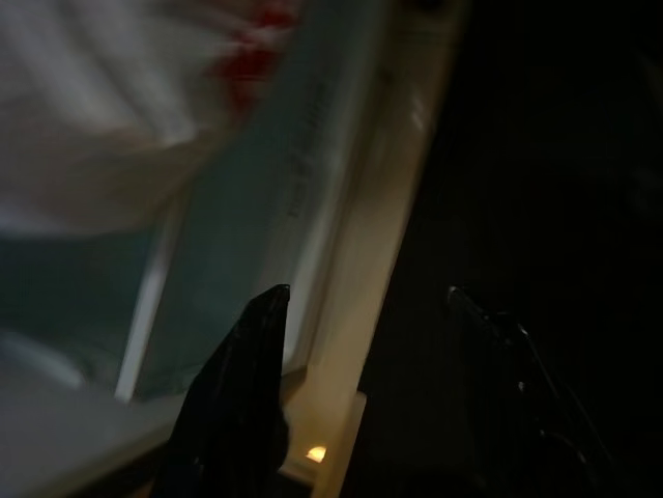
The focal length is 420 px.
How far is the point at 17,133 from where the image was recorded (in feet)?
0.42

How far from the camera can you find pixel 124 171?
153 millimetres

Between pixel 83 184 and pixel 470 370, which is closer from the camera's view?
pixel 470 370

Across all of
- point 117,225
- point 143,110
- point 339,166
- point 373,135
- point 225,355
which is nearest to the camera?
point 225,355

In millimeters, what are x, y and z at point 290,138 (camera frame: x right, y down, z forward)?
(-41, -98, 383)

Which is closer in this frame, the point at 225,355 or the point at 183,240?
the point at 225,355

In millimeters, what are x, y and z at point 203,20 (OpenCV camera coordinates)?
(-55, -93, 172)

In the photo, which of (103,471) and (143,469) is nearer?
(103,471)

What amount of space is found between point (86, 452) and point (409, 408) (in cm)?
37.7

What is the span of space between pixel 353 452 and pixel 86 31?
0.52m

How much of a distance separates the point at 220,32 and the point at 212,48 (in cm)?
1.0

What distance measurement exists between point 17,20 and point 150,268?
0.503ft

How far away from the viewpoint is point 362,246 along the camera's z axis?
54.0 centimetres

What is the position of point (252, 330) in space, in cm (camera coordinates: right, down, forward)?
(-1.7, 1.7, 8.5)

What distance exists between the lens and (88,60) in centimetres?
13.2

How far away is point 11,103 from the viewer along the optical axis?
12.4 cm

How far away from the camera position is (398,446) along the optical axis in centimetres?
50.9

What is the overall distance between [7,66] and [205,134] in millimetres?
71

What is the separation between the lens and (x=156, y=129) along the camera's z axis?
14.3 centimetres

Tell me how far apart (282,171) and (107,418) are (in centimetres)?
23.5

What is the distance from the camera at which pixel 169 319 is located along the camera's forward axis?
0.866ft

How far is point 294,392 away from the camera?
0.55 metres

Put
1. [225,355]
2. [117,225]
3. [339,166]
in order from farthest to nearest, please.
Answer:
[339,166] → [117,225] → [225,355]
